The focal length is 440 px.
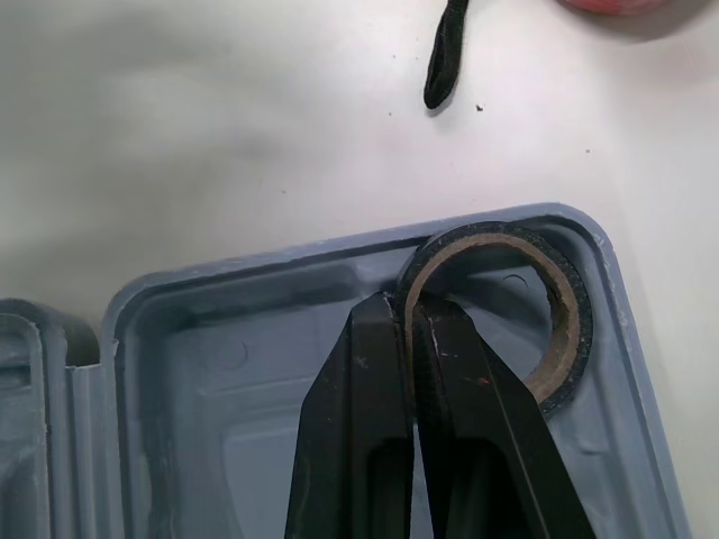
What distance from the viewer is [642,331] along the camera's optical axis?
0.11 meters

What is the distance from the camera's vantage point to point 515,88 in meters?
0.12

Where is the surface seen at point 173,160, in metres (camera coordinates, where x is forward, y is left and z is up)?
(0.127, 0.054, 0.031)

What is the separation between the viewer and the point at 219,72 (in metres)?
0.13

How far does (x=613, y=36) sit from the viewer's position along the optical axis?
4.84 inches

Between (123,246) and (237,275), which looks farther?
(123,246)

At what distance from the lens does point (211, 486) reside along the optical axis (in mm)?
103

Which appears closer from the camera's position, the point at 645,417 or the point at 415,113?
the point at 645,417

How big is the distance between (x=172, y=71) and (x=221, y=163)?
3.4 centimetres

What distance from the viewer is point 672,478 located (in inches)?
3.51

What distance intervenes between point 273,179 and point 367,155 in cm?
2.7

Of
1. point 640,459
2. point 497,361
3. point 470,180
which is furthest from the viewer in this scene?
point 470,180

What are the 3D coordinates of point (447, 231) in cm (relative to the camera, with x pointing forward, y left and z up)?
(9.3, -1.8, 0.8)

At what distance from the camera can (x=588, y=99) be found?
12.1 cm

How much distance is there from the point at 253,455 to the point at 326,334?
0.109ft

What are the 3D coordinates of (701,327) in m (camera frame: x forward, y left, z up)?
(0.107, -0.084, -0.014)

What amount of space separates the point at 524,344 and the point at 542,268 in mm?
19

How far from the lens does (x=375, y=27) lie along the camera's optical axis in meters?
0.13

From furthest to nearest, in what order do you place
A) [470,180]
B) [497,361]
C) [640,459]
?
[470,180]
[640,459]
[497,361]

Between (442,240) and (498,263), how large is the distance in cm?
1.9

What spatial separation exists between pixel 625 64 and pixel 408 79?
2.37 inches

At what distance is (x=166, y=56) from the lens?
0.13 meters
